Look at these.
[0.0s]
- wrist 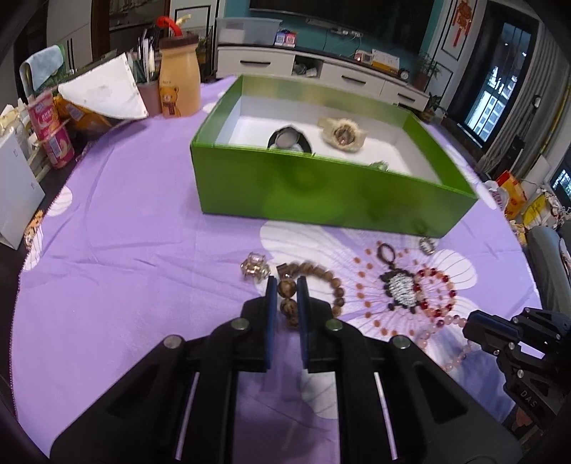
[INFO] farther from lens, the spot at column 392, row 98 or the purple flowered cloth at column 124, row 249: the spot at column 392, row 98
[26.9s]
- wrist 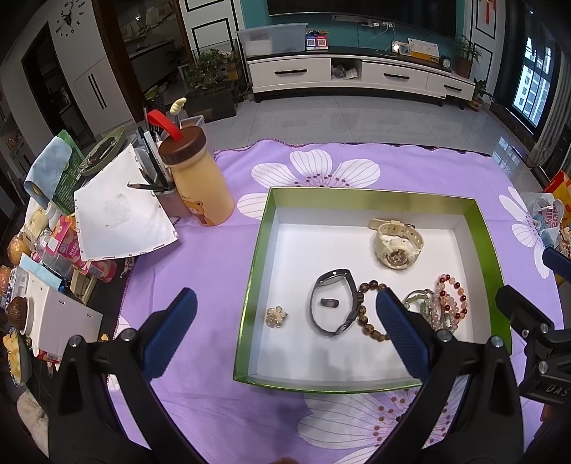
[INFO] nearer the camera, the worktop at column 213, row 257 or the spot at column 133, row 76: the worktop at column 213, row 257
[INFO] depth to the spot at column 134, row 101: 169.6 cm
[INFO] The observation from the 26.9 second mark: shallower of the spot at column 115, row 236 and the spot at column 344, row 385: the spot at column 344, row 385
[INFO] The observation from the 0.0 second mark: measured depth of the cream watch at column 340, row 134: 27.5 cm
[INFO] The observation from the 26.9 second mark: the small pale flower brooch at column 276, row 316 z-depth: 22.2 cm
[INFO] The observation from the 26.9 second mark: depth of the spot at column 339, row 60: 130.1 cm
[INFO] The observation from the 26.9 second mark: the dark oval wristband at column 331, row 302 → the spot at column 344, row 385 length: 9.7 cm
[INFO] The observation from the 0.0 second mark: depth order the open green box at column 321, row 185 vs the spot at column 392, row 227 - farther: the spot at column 392, row 227
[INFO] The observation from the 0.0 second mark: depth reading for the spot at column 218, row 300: 14.6 cm
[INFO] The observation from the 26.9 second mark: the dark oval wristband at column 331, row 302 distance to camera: 23.3 cm
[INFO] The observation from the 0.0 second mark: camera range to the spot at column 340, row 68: 142.9 cm
